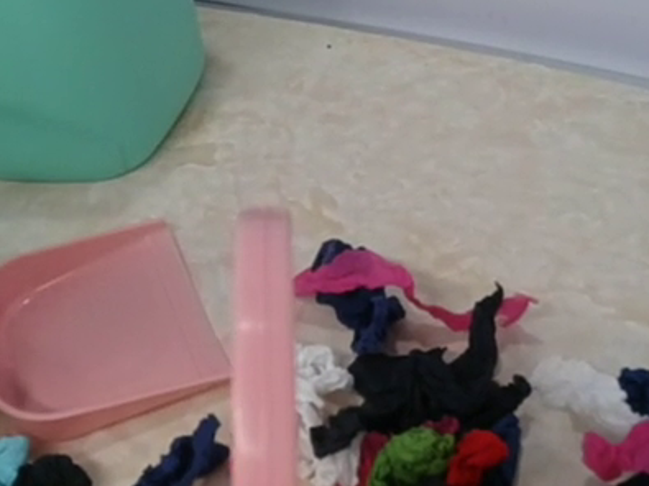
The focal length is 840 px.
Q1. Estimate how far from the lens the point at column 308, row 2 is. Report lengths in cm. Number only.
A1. 74.5

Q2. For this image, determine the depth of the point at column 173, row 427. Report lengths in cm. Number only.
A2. 41.2

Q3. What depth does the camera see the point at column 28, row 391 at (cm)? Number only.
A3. 44.2

